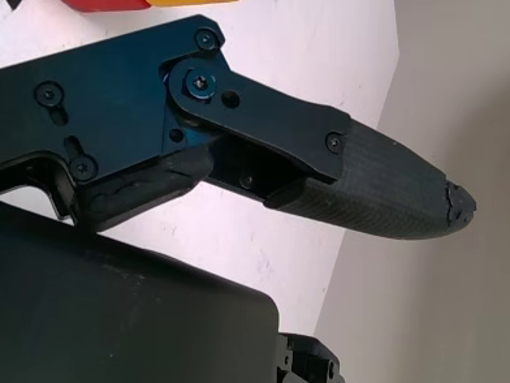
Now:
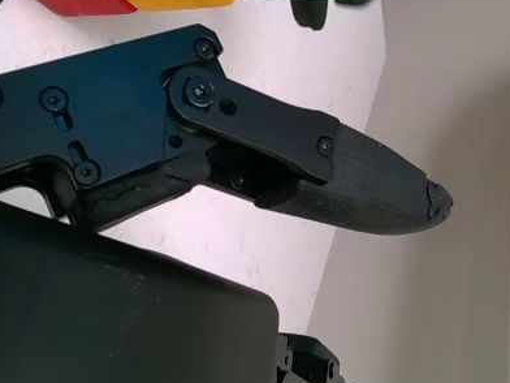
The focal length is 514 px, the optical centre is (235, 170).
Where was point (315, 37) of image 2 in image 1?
[326, 32]
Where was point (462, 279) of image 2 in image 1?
[473, 278]
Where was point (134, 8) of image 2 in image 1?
[148, 4]
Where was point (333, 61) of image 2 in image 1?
[344, 60]
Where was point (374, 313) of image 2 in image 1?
[384, 311]
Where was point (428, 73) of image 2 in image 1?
[441, 73]
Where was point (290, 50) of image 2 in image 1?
[301, 48]
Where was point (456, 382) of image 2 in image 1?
[466, 381]
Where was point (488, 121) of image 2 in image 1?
[501, 121]
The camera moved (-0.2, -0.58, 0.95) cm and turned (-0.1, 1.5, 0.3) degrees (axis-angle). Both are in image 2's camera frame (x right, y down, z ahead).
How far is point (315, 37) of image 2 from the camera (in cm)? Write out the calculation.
Same point in image 1: (326, 32)
Lens distortion: small
Without the rotation = (326, 32) rotated by (0.1, -1.5, -0.3) degrees = (312, 31)
Parallax in y = 31 - 37 = -6 px, too small to triangulate
Depth ≈ 61.9 cm
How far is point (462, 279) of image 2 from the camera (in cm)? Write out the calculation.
Same point in image 1: (473, 278)
Lens distortion: small
Without the rotation = (473, 278) rotated by (0.1, -1.5, -0.3) degrees = (457, 275)
Parallax in x = 457 - 462 = -5 px, too small to triangulate
Depth ≈ 88.0 cm
